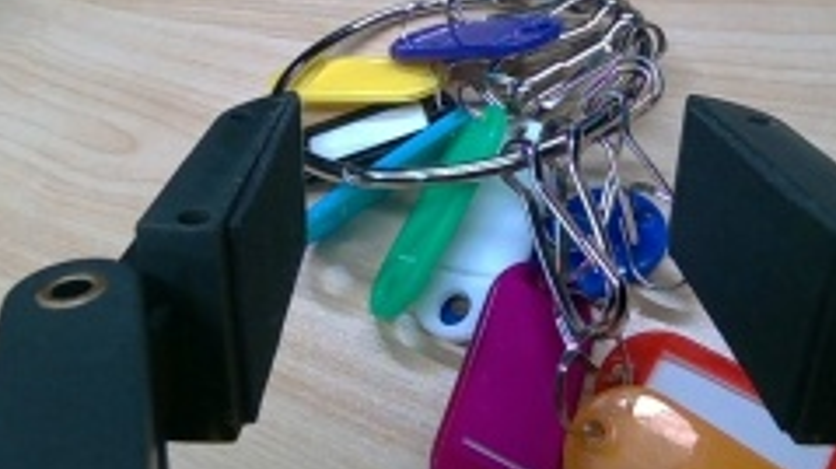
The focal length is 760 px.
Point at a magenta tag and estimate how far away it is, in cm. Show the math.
Position in the image: (498, 439)
Edge pixels: (450, 402), (559, 405)
Apparent size = √((559 - 450)² + (405 - 402)²) = 109 px
True size ≈ 1.8 cm
Distance from the camera = focal length × true size / apparent size = 760 × 1.8 / 109 = 12.6 cm
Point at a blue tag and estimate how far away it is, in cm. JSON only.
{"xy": [498, 36], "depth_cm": 18.2}
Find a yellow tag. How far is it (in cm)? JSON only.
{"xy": [344, 82], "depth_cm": 18.9}
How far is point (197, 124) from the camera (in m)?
0.20
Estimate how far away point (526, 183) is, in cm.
13.9
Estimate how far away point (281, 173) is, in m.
0.09
